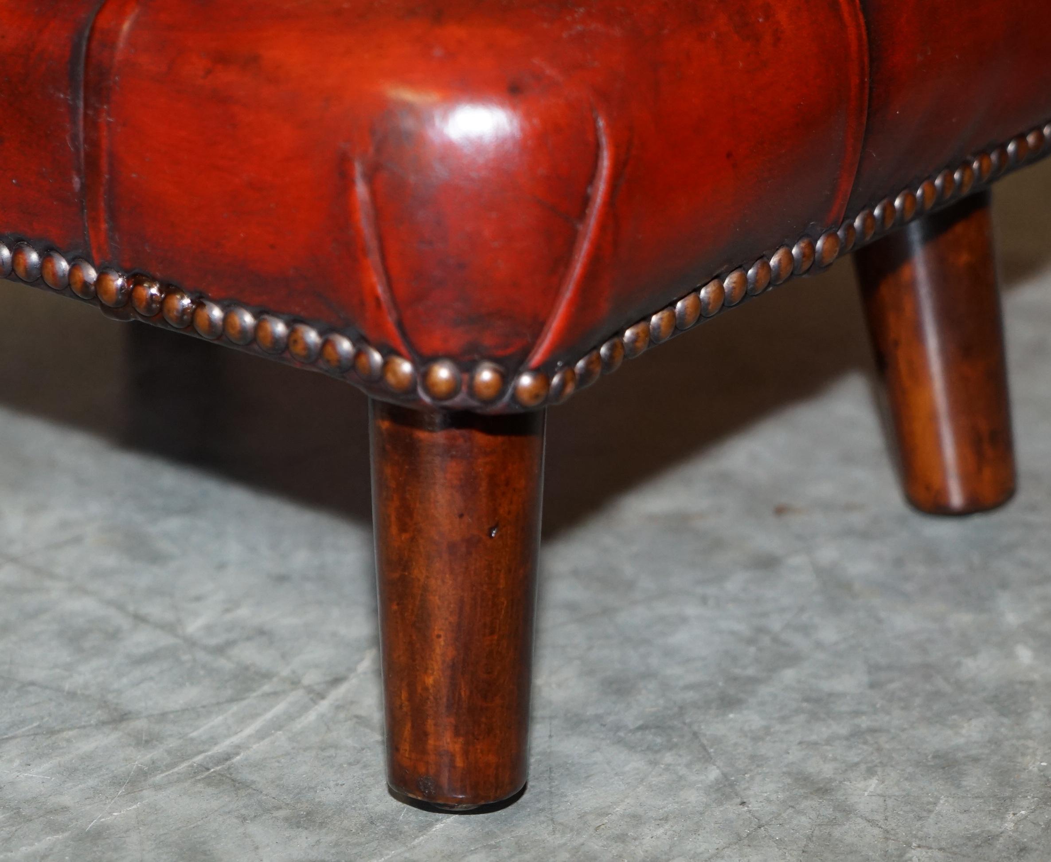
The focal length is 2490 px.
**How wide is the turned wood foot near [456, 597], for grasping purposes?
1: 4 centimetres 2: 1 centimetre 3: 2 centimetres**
1

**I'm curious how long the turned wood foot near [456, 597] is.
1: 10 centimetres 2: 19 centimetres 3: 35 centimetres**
1

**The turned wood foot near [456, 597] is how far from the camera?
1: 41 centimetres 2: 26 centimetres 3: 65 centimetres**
3

